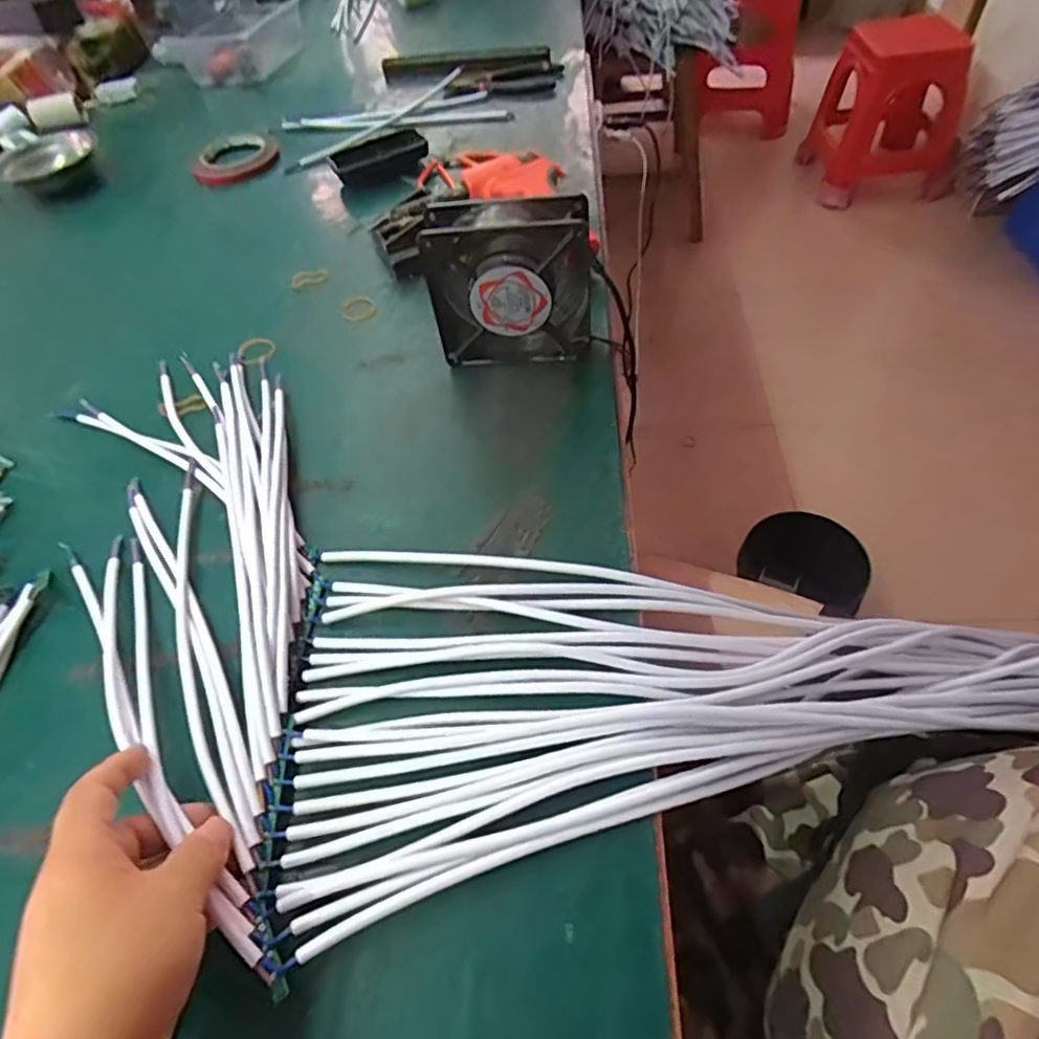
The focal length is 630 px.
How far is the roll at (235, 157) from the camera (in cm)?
80.4
